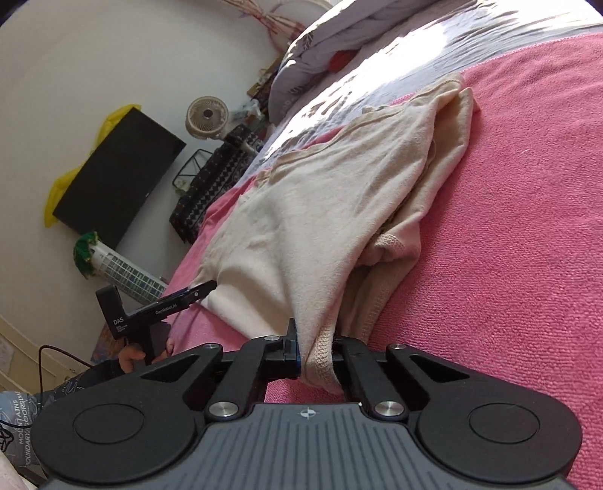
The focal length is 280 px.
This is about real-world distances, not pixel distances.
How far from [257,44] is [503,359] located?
2.85 metres

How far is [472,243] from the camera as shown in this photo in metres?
0.12

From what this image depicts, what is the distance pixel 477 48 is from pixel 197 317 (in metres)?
0.49

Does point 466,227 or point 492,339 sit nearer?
point 492,339

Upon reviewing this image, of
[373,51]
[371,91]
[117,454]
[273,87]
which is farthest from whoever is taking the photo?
[273,87]

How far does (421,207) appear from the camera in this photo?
13.0 cm

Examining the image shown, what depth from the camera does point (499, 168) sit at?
0.401 feet

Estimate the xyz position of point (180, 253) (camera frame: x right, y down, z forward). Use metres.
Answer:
(-0.829, -0.044, 1.714)

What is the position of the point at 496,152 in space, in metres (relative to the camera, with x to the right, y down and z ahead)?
(0.110, -0.063, 0.129)

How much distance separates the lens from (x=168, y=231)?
1.67 meters

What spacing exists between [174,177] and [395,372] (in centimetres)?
195.1

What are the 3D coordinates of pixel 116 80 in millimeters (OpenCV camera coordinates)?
(-1406, -1320, 1396)

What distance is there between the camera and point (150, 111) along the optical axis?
156.9 cm

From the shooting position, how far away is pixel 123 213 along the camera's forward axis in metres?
1.45

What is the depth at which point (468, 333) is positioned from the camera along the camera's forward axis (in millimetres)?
93

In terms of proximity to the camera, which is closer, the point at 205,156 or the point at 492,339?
the point at 492,339

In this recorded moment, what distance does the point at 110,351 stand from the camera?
1326 millimetres

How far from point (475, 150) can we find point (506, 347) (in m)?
0.12

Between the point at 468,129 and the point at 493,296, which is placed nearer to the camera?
the point at 493,296

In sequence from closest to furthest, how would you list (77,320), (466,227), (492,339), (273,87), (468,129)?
(492,339)
(466,227)
(468,129)
(273,87)
(77,320)

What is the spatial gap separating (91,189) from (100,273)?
21.44 inches

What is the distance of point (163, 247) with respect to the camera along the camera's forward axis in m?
1.65

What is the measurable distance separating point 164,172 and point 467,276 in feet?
6.18
